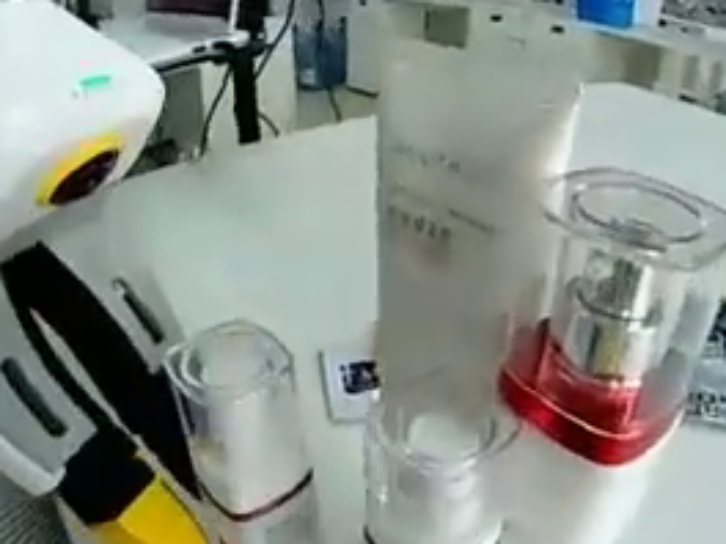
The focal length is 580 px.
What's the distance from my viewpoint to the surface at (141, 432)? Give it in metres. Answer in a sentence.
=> The surface at (141, 432) lies at roughly 0.187 m from the camera.
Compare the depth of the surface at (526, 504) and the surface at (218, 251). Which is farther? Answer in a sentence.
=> Between the surface at (526, 504) and the surface at (218, 251), the greater distance from the camera belongs to the surface at (218, 251).
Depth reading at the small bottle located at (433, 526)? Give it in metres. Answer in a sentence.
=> The distance between the lens and the small bottle located at (433, 526) is 0.117 m.
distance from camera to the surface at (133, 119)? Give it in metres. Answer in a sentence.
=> The surface at (133, 119) has a depth from the camera of 0.135 m.
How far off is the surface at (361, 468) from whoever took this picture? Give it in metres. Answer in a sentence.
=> Seen from the camera, the surface at (361, 468) lies at a depth of 0.255 m.
